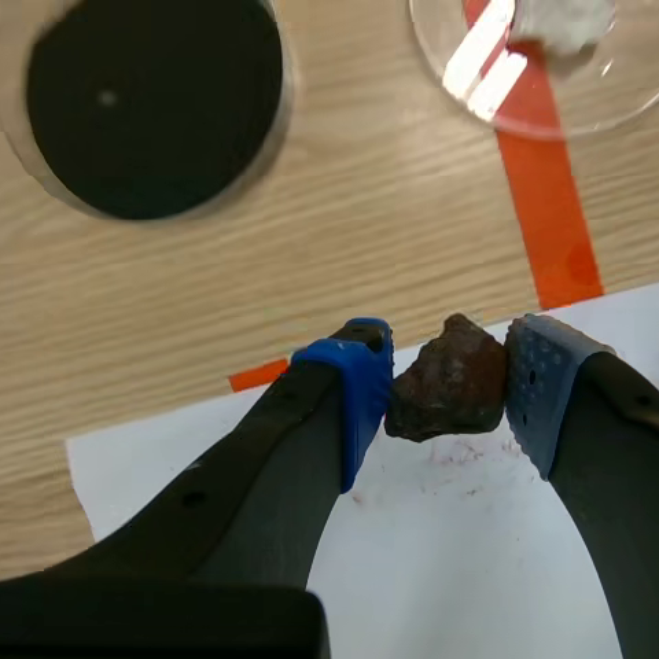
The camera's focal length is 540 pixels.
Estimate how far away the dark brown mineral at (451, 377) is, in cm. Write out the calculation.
True span ≈ 3.0 cm
Edges: (440, 433), (465, 317)
Span in pixels = √((465 - 440)² + (433 - 317)²) = 119 px
Distance from the camera = focal length × true span / span in pixels = 540 × 3.0 / 119 = 13.6 cm
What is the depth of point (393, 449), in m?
0.174
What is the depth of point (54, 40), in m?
0.170
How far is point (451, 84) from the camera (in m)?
0.167
